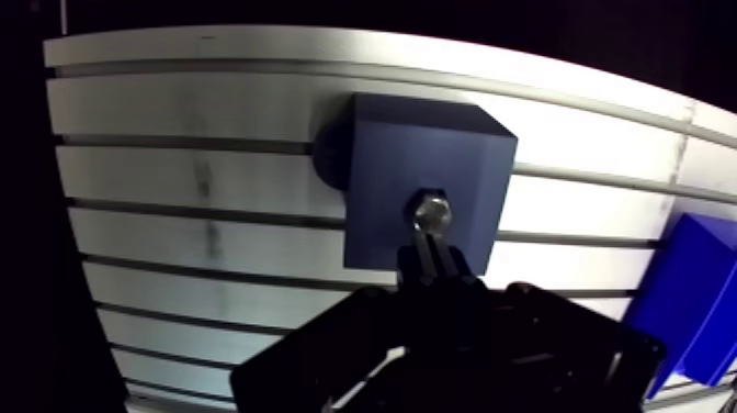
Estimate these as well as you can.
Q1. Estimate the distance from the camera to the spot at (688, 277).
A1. 25.4 centimetres

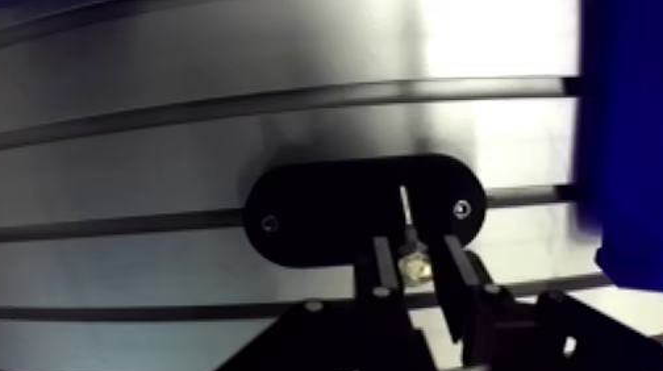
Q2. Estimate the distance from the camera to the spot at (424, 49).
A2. 19.8 centimetres

